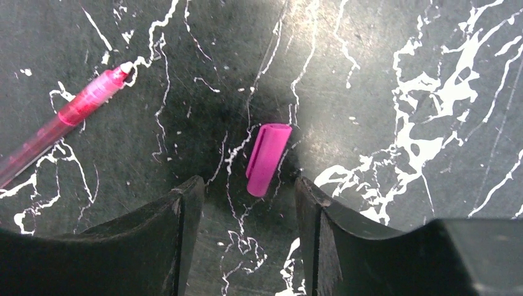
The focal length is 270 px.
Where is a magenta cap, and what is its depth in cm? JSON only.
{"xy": [275, 132], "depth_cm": 13.5}
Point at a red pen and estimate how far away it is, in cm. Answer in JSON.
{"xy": [104, 86], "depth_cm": 12.1}
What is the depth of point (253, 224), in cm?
16.7
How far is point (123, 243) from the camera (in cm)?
6.2
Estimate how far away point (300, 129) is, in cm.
14.2
